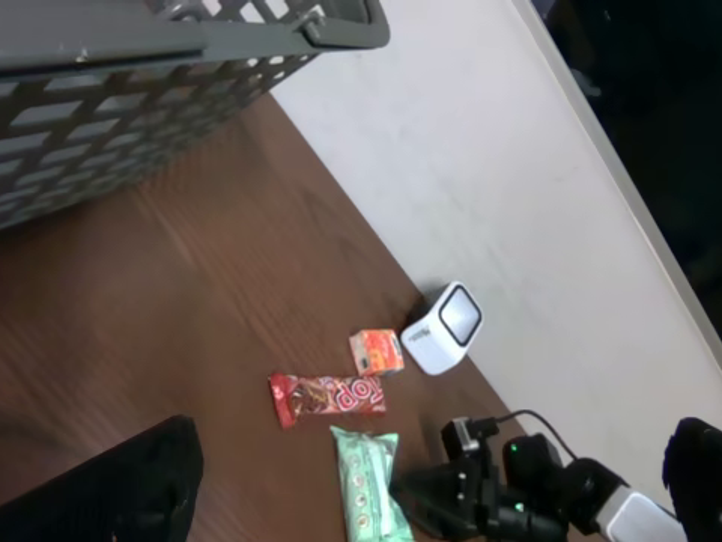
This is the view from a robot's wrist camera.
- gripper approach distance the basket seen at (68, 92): 4.4 inches
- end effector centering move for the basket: 5.1 inches left and 2.1 inches up
